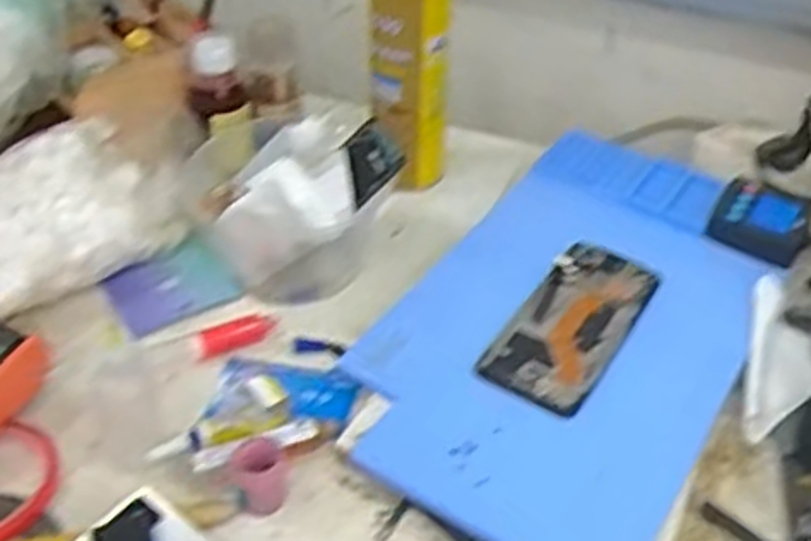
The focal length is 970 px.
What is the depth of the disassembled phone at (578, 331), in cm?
65.7
